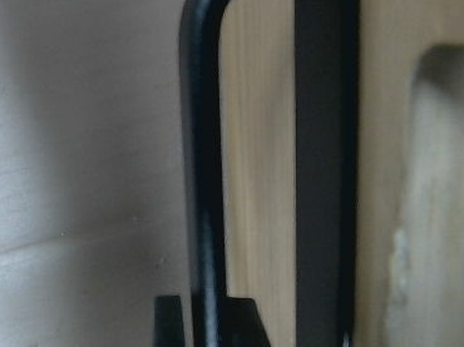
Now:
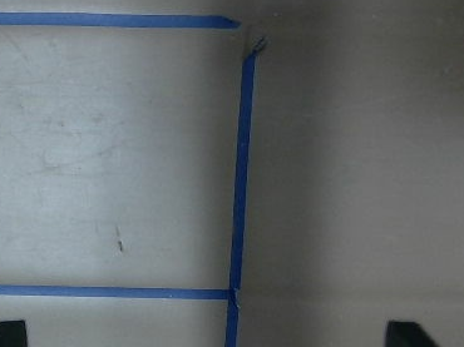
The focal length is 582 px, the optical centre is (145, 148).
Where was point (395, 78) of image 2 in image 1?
[115, 282]
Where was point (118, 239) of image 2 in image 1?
out of view
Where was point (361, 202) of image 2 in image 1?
out of view
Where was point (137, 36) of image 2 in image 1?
out of view
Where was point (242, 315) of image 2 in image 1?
out of view
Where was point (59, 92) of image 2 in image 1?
out of view
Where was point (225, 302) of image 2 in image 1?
out of view
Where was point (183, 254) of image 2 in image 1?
out of view
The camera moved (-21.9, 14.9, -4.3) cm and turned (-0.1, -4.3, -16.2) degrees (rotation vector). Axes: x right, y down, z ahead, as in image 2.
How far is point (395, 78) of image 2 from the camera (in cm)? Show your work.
In image 1: (115, 282)
Lens distortion: small
Corrected for the turn = (115, 282) rotated by (0.1, 4.3, 16.2) degrees = (122, 273)
Disparity in x = 122 - 395 = -273 px
Pixels from centre = 122 - 145 = -23 px
Depth = (focal length · move right - pixels from centre · move ahead) / disparity = (582 · (-21.9) - (-23) · (-4.3)) / (-273) = (-12745.8 - 98.9) / (-273) = -12844.7 / (-273) = 47.1 cm
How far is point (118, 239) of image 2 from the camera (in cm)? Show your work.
In image 1: out of view, so can't triangulate
Depth by eye ≈ 51.1 cm
